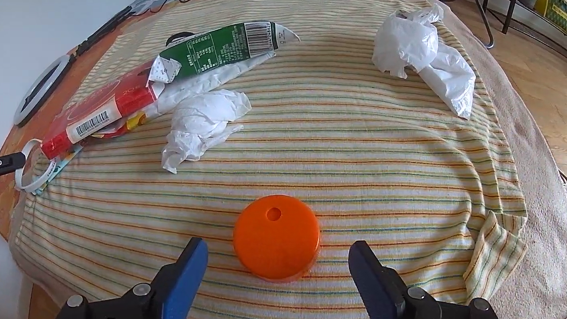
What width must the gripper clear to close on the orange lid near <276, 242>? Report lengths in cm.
Somewhere near 4.5 centimeters.

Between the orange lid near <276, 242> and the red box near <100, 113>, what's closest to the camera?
Should be the orange lid.

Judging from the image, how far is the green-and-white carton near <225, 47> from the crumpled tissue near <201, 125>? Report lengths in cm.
Approximately 9.1 centimeters.

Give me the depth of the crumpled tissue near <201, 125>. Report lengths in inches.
I'd estimate 6.2 inches.

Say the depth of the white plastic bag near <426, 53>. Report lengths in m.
I'd say 0.164 meters.

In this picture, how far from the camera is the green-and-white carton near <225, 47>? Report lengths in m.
0.197 meters or so.

